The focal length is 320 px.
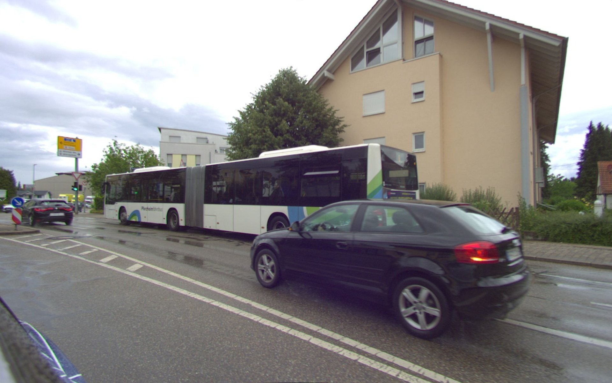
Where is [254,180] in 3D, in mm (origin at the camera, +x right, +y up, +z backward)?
(-2014, 433, -13827)

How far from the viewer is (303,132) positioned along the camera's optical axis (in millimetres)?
17199

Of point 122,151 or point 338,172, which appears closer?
point 338,172

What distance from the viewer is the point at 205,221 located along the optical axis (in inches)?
490

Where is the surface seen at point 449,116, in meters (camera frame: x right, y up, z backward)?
(8.08, 3.88, -17.31)

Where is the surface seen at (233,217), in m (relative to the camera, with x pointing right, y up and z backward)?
(-2.37, -0.92, -11.09)

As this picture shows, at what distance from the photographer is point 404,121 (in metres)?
18.2

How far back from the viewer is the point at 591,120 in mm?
56392

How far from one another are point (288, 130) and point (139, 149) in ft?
71.9

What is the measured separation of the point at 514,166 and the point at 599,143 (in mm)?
57734

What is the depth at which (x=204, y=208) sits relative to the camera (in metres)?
12.4

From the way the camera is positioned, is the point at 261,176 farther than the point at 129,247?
No

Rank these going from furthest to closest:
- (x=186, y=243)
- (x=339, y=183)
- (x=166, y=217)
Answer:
(x=166, y=217)
(x=186, y=243)
(x=339, y=183)

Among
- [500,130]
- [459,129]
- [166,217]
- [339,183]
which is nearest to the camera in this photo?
[339,183]

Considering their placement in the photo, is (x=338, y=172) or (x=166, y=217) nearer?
(x=338, y=172)

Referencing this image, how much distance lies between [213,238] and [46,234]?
7339mm

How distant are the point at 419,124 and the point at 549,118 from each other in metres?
17.5

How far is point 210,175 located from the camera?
40.4 feet

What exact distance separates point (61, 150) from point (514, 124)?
3493cm

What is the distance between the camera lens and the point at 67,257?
7.65 meters

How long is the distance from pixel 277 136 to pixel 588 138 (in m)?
65.5

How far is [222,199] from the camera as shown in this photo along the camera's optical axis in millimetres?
11866

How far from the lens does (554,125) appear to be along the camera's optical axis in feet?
95.2
